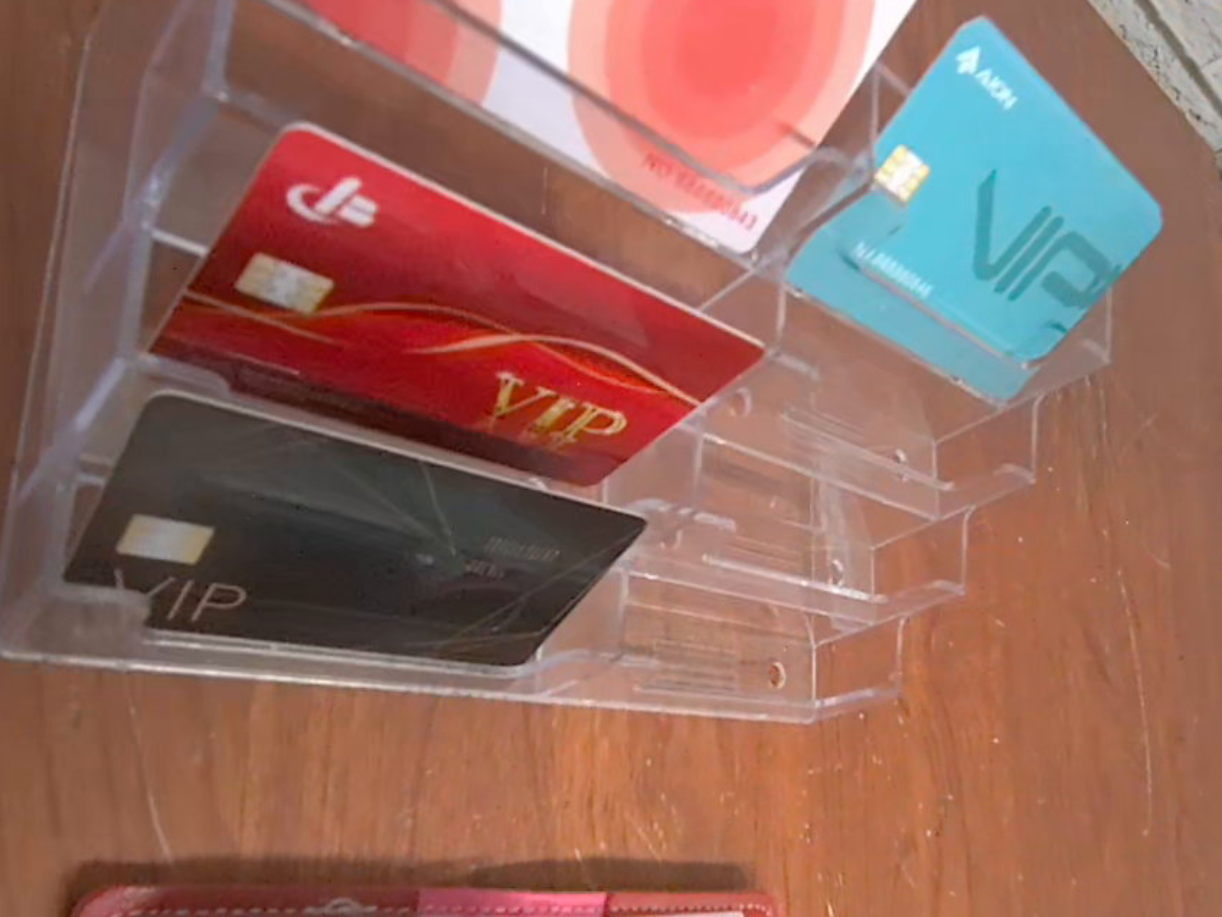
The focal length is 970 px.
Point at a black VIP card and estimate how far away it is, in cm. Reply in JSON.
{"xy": [286, 534], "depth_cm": 15.2}
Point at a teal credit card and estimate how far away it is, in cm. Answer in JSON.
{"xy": [996, 228], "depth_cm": 21.3}
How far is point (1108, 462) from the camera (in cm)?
48.3
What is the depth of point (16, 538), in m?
0.152
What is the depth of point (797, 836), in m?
0.275
